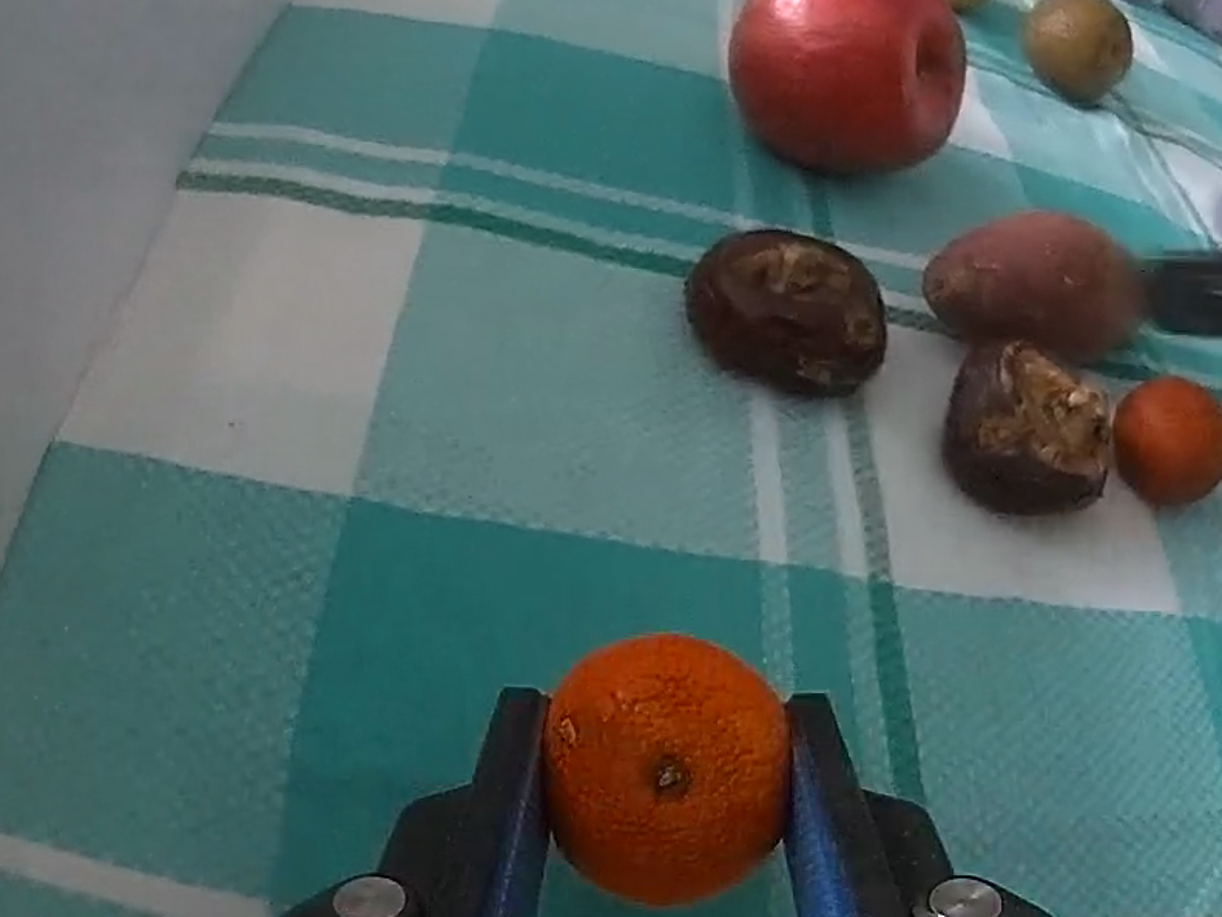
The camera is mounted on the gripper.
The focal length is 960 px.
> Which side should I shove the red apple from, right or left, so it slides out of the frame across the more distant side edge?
right
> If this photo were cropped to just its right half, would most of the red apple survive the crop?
yes
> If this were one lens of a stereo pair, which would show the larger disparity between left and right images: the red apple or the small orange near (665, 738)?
the small orange
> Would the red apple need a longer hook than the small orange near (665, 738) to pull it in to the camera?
yes
